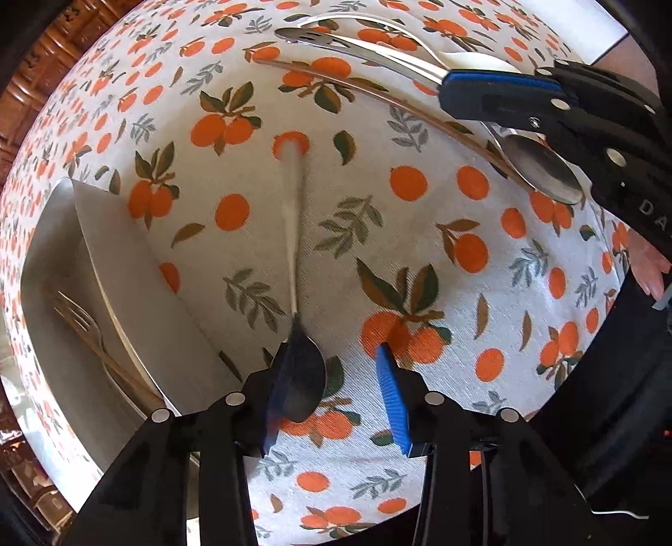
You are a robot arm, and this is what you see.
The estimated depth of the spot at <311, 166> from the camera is 13 centimeters.
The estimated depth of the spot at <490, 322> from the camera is 13 centimeters.
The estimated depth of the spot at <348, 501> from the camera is 13 centimeters.
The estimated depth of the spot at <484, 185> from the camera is 12 centimeters.
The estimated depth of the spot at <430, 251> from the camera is 13 centimeters.
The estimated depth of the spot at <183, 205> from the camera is 13 centimeters.
